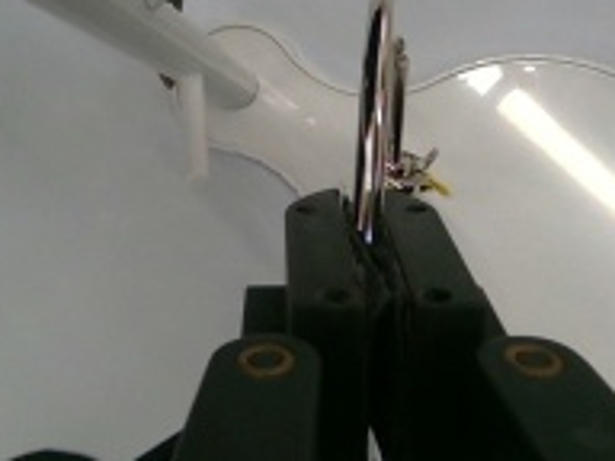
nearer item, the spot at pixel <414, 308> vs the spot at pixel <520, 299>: the spot at pixel <414, 308>
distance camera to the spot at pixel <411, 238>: 9.7cm
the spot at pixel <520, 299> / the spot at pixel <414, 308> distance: 23.2cm
